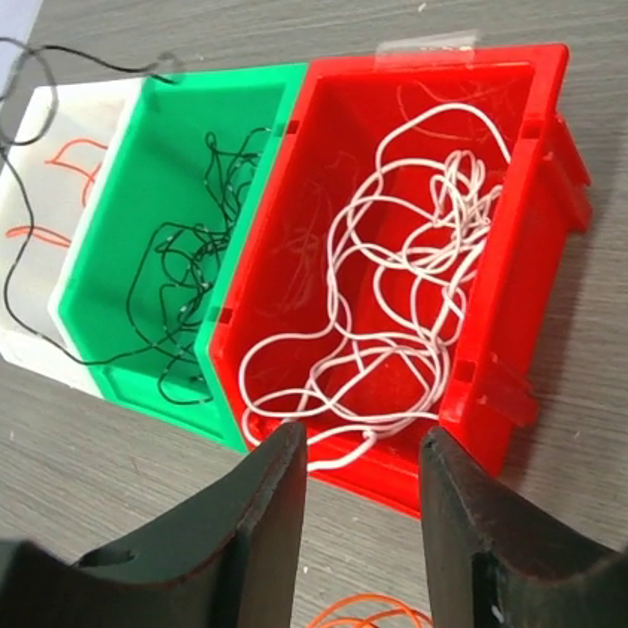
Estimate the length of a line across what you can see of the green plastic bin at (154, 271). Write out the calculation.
Actual size ≈ 18.1 cm
Edges: (146, 413), (200, 73)
Apparent size = √((200 − 146)² + (413 − 73)²) = 344 px
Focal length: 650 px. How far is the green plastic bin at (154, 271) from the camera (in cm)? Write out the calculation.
Depth = focal length × actual size / apparent size = 650 × 18.1 / 344 = 34.2 cm
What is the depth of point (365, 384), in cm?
31.4
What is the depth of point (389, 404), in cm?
30.5
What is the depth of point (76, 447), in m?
0.43
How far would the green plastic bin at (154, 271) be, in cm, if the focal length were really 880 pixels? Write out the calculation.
Depth = focal length × actual size / apparent size = 880 × 18.1 / 344 = 46.3 cm
